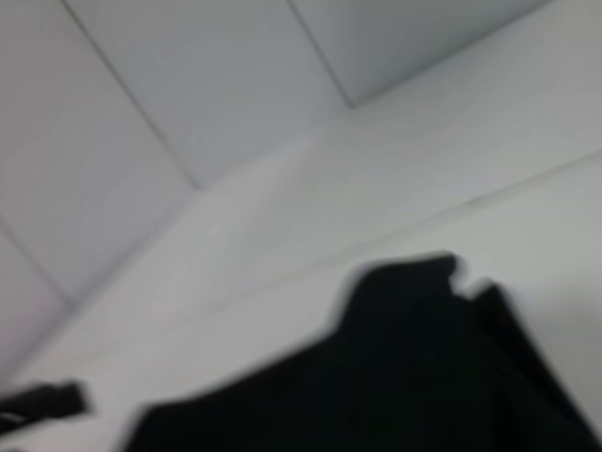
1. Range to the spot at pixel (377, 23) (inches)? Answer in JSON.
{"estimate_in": 39.8}
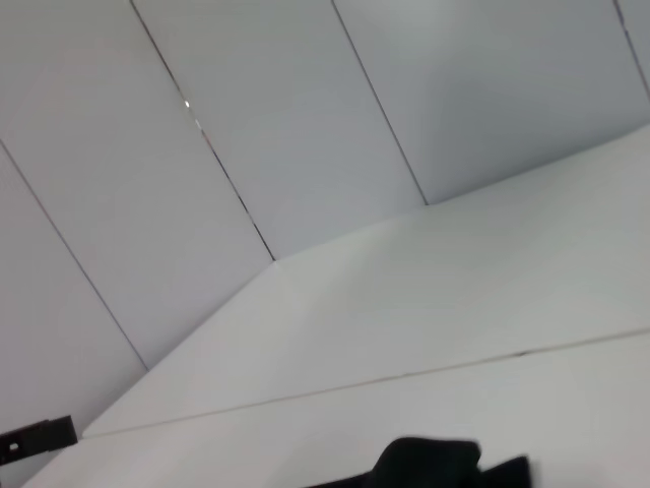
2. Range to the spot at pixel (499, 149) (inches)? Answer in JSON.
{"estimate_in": 41.0}
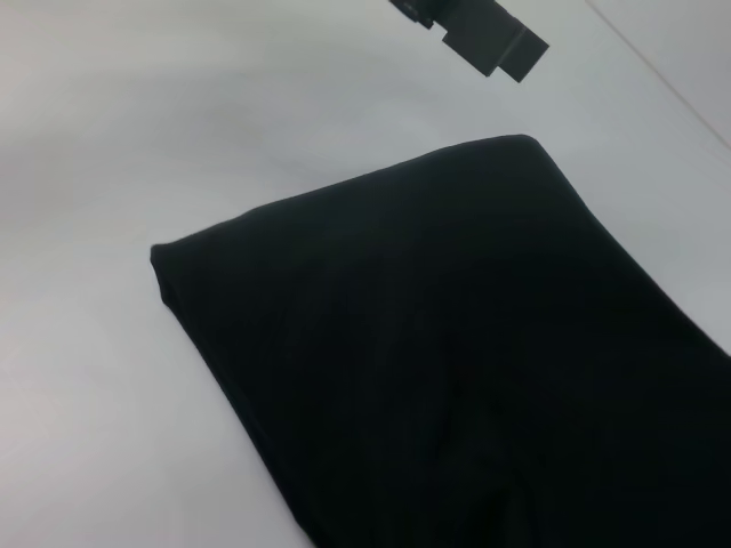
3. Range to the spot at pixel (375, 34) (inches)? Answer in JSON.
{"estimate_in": 18.7}
